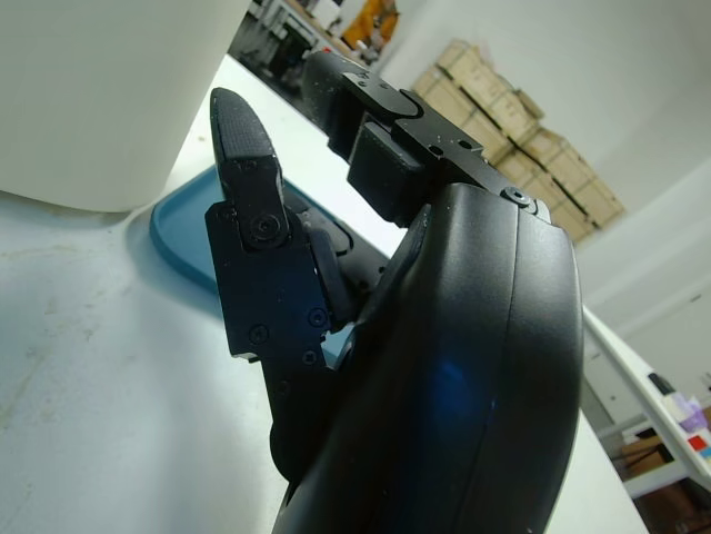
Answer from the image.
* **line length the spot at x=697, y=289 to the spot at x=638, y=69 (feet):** 7.2
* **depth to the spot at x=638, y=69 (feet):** 9.8
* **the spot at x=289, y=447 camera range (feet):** 0.2
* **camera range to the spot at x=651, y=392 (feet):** 4.0
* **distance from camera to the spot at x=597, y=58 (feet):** 9.9
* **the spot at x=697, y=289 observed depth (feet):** 10.5
